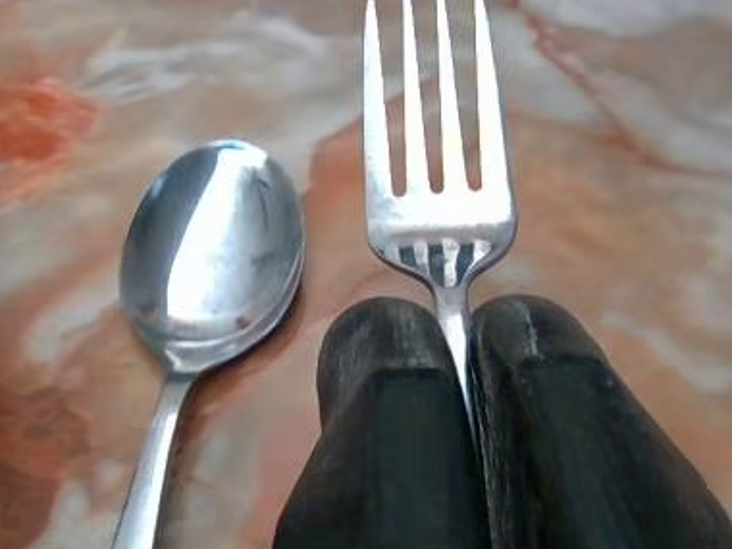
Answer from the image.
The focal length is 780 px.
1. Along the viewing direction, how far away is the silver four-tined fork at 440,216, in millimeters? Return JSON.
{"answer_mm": 131}
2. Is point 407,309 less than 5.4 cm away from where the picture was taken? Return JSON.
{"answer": false}
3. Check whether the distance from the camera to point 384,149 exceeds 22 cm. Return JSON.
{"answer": false}
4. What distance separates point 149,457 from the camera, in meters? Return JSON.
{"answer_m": 0.14}
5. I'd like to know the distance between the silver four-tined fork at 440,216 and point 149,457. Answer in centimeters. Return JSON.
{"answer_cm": 7}
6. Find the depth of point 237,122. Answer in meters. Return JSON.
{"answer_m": 0.23}
